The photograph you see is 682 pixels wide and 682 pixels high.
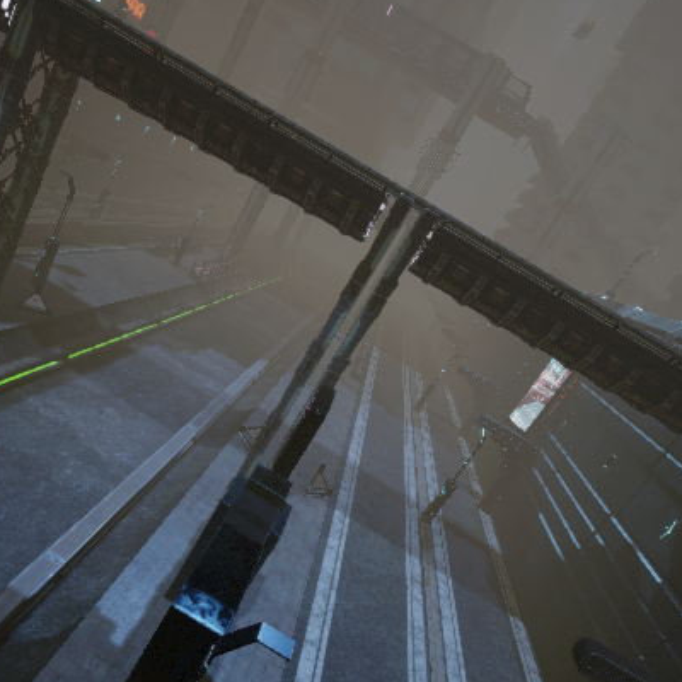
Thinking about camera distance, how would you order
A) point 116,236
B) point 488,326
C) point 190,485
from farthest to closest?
point 488,326 > point 116,236 > point 190,485

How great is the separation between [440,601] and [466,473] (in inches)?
637

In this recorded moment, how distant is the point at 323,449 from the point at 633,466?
1372cm

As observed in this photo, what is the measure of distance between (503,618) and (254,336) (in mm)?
26465

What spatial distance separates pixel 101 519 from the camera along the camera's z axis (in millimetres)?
15569

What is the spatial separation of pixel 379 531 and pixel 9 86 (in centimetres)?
2151

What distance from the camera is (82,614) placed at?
40.8 feet

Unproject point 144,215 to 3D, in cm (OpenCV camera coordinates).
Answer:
(-1970, -1231, 5371)

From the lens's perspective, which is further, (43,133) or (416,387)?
(416,387)

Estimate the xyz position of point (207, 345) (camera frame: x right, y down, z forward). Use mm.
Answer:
(-8786, 349, 34924)

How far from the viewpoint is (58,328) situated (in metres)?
24.8

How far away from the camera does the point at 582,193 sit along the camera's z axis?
59.0m

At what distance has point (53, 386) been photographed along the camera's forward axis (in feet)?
70.8

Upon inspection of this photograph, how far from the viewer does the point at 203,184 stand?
71.6 m

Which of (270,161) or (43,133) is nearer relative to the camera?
(270,161)

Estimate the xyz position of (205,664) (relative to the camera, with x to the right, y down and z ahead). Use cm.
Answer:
(-188, 446, 716)

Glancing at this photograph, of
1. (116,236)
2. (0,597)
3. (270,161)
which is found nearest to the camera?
(0,597)

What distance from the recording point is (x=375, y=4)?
68269mm

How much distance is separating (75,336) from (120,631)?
56.2 feet

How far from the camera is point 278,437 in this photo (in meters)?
26.1

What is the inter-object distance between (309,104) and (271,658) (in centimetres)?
7004

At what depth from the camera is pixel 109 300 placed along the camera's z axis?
2980cm

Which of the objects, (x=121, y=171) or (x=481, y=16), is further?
(x=481, y=16)
